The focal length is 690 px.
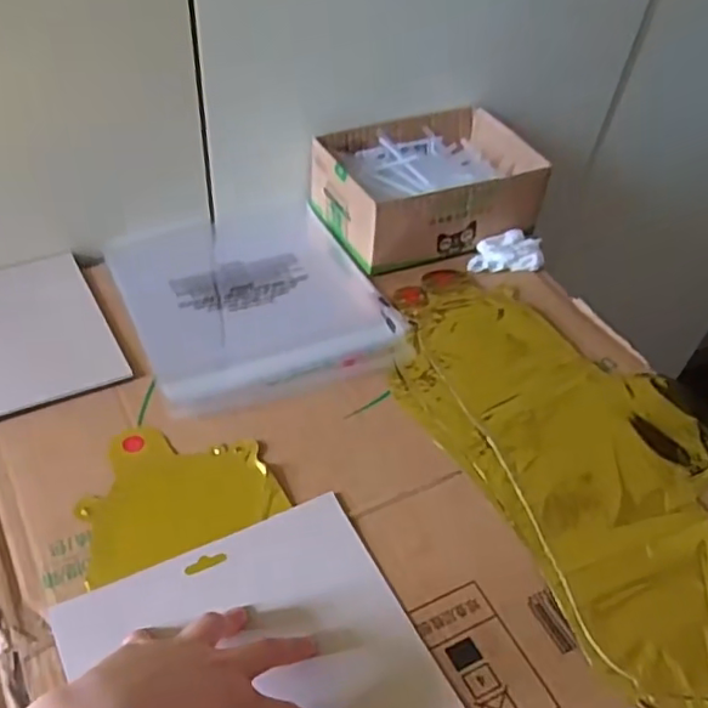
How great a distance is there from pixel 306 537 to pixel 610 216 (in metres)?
1.286

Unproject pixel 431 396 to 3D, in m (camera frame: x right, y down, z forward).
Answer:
(0.060, 0.035, 0.543)

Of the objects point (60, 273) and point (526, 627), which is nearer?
point (526, 627)

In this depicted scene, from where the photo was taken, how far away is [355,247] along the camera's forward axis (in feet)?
2.122

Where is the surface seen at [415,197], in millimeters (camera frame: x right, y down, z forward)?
(52, -128, 617)

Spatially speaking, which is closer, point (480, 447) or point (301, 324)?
point (480, 447)

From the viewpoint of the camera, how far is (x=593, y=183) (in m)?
1.524

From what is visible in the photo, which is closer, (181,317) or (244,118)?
(181,317)

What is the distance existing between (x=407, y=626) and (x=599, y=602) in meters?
0.124

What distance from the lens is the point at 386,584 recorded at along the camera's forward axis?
0.423m

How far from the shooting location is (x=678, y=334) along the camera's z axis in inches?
58.67

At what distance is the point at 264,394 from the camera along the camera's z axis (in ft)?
1.746

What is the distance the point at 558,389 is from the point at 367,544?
0.207 m

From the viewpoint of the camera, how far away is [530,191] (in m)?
0.675

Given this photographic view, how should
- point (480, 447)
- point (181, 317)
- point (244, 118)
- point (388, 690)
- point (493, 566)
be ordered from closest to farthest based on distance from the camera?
point (388, 690)
point (493, 566)
point (480, 447)
point (181, 317)
point (244, 118)

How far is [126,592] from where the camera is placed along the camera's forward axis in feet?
1.328

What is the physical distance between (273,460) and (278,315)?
154mm

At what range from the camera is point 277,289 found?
62.6cm

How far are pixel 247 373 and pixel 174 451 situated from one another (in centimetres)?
8.9

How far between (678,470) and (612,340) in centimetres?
14.2

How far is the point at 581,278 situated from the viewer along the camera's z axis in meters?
1.591

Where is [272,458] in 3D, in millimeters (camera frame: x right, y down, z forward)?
(-58, 76, 488)

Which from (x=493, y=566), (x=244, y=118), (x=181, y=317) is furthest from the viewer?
(x=244, y=118)
